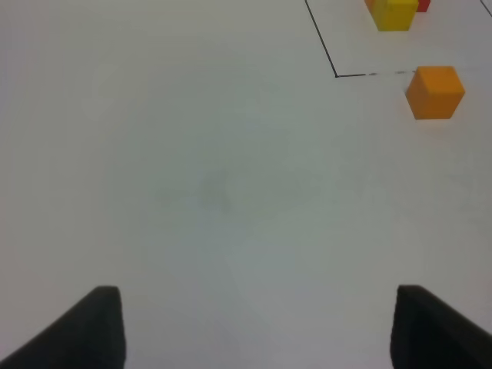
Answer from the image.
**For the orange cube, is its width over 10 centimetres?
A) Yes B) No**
B) No

